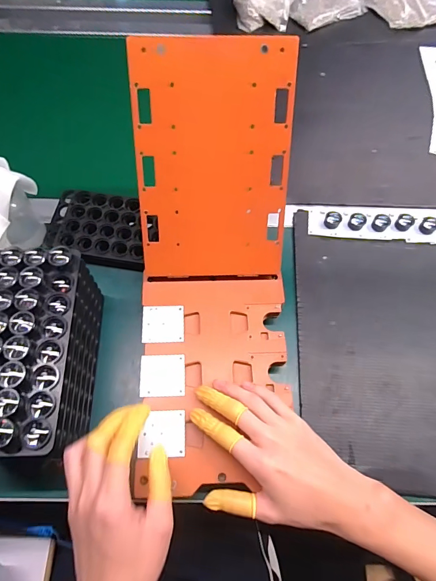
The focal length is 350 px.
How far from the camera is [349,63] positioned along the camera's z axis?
2.142 ft

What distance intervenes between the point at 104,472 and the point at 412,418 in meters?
0.330

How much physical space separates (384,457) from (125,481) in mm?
275

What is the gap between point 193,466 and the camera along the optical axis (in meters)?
0.343

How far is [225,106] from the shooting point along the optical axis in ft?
1.186

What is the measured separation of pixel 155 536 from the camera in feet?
0.873

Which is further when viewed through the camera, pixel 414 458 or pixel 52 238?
pixel 52 238

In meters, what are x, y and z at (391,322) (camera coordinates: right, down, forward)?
(0.211, 0.040, 0.436)

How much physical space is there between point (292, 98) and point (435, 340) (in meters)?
0.321

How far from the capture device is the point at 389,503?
1.002 ft

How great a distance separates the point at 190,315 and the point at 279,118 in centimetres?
22.7

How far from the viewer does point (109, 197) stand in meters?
0.488

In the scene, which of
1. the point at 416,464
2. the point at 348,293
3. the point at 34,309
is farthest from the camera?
the point at 348,293

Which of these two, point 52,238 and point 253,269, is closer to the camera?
point 253,269

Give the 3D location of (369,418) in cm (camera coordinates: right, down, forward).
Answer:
(16.9, 14.4, 39.5)

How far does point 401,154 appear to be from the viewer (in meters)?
0.575

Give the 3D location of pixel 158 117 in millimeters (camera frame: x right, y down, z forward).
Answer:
(-60, -171, 361)

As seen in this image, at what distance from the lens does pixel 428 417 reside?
396 millimetres

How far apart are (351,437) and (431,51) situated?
0.707 m

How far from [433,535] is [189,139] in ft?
1.411

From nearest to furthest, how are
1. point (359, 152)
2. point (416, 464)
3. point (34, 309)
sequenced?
point (34, 309) → point (416, 464) → point (359, 152)

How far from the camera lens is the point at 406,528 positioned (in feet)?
0.978
